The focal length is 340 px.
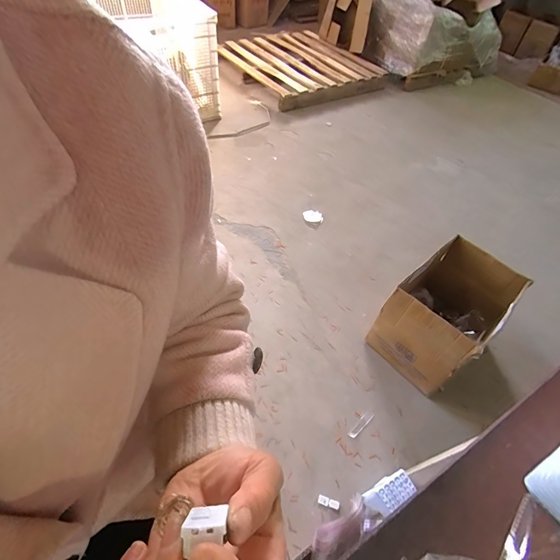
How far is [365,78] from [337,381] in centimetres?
231.2

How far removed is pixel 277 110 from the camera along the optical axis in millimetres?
2200

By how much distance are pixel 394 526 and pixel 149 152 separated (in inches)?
13.17

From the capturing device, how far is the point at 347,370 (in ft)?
3.719

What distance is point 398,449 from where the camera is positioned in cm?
98.5

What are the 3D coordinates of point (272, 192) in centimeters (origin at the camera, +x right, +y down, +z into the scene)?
(-3.8, -44.2, 171.1)

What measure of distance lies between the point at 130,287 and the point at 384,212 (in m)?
1.644

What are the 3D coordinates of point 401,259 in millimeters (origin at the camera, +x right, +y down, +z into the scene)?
(535, -92, 1491)

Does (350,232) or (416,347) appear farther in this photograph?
(350,232)

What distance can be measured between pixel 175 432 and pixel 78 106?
22.5 centimetres

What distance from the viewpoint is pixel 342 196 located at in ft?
5.750

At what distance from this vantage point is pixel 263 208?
1.640 m

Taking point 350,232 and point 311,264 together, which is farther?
point 350,232

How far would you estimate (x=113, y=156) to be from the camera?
18.3 cm

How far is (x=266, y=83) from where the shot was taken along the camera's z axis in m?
2.288

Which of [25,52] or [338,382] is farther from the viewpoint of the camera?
[338,382]

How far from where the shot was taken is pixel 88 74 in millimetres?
174

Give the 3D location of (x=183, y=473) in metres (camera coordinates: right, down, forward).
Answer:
(-0.065, 0.129, 0.227)

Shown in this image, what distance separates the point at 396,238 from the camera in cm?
156.3

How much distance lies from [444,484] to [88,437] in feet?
0.968

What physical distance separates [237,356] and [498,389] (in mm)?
1124

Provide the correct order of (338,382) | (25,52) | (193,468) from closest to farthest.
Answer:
(25,52) → (193,468) → (338,382)

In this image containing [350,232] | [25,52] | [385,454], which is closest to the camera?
[25,52]
